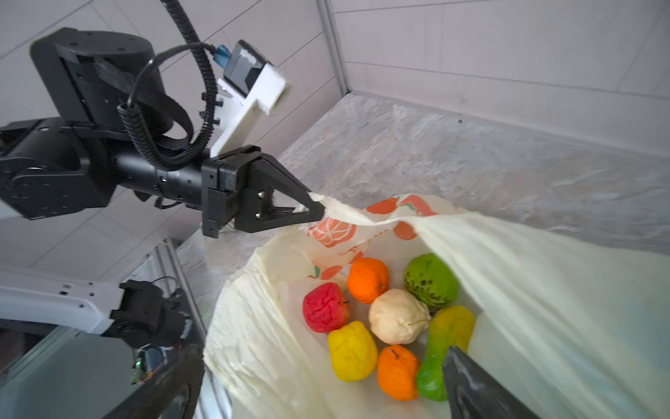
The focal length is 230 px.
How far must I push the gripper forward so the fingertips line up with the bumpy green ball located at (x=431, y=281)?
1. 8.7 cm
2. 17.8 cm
2.
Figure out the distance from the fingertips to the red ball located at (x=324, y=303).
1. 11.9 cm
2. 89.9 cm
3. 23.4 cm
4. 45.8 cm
3.
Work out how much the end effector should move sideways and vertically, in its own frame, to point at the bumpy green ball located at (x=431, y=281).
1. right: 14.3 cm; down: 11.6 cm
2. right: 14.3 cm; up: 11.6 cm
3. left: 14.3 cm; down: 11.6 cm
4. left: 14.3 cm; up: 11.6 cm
1.
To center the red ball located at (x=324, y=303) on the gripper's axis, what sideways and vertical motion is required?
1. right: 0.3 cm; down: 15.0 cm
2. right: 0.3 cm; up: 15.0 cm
1.
